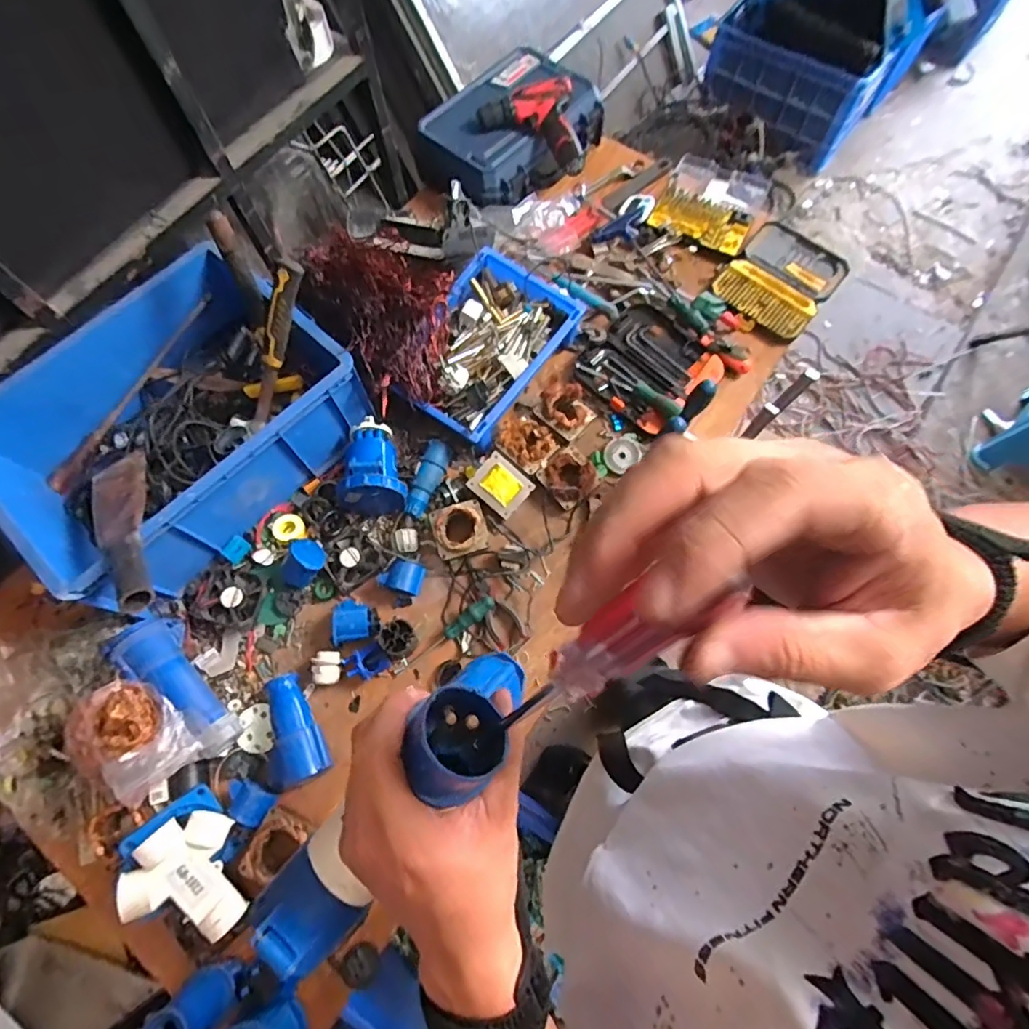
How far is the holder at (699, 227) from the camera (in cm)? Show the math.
Endpoints: (656, 203), (746, 238)
Real size ≈ 19.1 cm
Size in the image = sqrt((746 - 656)^2 + (238 - 203)^2) = 97 px
Focal length ≈ 540 px
Depth = focal length * real size / size in the image = 540 * 19.1 / 97 = 106.3 cm
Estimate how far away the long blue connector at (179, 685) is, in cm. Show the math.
Endpoints: (127, 626), (236, 738)
Real size ≈ 21.2 cm
Size in the image = sqrt((236 - 127)^2 + (738 - 626)^2) = 156 px
Depth = focal length * real size / size in the image = 540 * 21.2 / 156 = 73.4 cm
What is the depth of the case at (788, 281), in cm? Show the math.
Endpoints: (809, 237), (747, 319)
Real size ≈ 19.5 cm
Size in the image = sqrt((809 - 747)^2 + (319 - 237)^2) = 103 px
Depth = focal length * real size / size in the image = 540 * 19.5 / 103 = 102.2 cm
